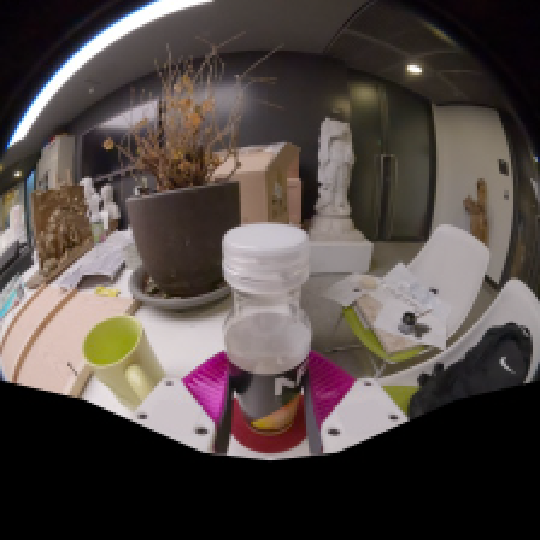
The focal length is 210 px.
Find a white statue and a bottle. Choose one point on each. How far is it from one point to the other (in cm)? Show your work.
White statue: pixel (336, 155), depth ≈ 170.2 cm
Bottle: pixel (266, 333), depth ≈ 8.9 cm
Offset across the image ≈ 125.0 cm
Depth offset = 170.2 - 8.9 = 161.3 cm
Distance = √(offset across the image² + depth offset²) = √(125.0² + 161.3²) = 204.1 cm
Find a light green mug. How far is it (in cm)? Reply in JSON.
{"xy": [119, 353], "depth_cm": 18.7}
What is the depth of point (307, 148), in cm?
215.9
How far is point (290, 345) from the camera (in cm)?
9.2
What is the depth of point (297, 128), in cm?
204.6
